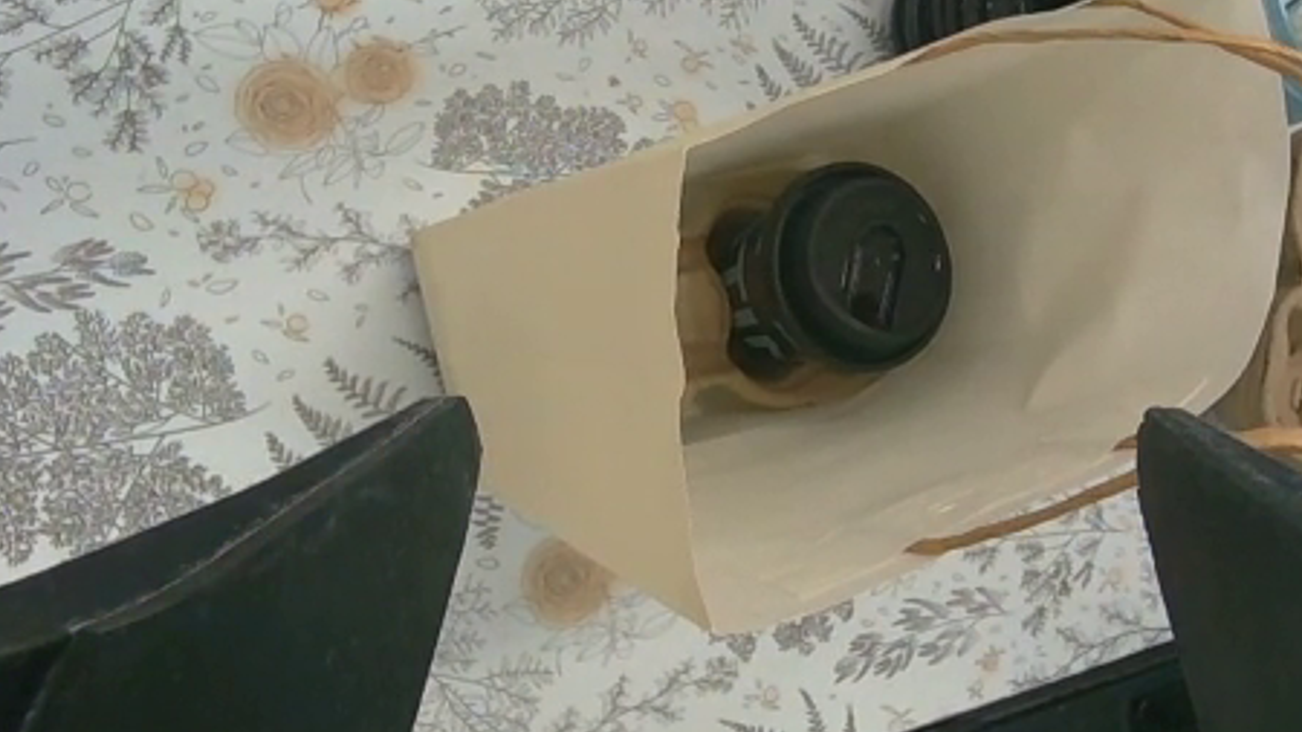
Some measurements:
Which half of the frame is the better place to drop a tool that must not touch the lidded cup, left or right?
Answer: left
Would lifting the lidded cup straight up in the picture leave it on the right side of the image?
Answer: yes
